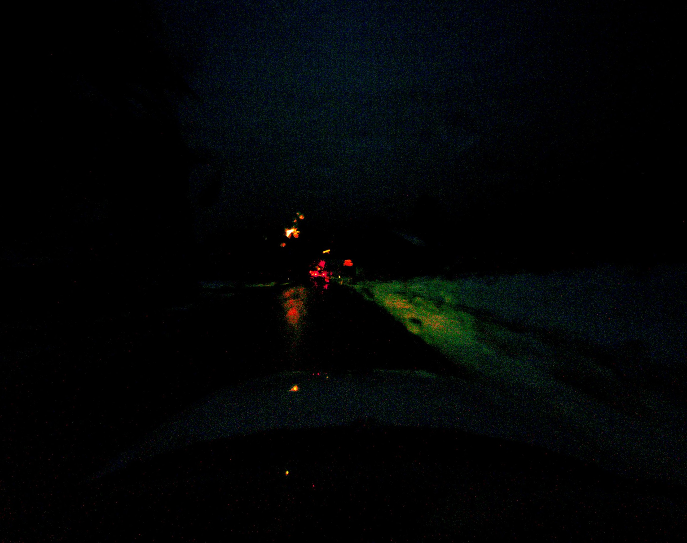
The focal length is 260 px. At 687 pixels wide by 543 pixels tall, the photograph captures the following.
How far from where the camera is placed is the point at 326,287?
23219 millimetres

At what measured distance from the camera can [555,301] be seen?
8.69 metres

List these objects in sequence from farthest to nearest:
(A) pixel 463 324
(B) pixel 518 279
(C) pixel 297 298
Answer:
(B) pixel 518 279 > (C) pixel 297 298 > (A) pixel 463 324

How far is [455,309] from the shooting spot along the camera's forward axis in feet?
25.8

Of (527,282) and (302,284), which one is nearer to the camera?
(527,282)

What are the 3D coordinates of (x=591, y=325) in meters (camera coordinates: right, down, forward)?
(5.11, 1.14, 5.40)

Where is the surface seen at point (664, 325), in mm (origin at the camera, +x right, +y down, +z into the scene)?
(5967, 1036, 4860)

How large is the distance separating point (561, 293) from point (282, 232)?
150 feet

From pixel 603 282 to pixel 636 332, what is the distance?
36.9ft

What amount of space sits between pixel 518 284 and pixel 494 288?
6.49ft

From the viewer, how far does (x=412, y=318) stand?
25.2 ft

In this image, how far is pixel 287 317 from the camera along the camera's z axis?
8433 millimetres

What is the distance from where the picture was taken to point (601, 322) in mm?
5555

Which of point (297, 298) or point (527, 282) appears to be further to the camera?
point (527, 282)

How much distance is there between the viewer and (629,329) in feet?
16.0

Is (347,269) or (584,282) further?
(347,269)

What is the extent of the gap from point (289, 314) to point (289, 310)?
103cm

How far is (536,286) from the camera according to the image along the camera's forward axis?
13668 mm

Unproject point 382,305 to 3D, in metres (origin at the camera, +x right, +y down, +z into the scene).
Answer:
(1.44, 1.47, 10.84)

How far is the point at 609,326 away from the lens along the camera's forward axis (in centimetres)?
518

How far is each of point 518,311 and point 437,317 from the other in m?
2.46

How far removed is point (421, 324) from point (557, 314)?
11.5 ft

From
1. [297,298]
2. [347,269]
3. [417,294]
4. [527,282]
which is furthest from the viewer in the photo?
[347,269]
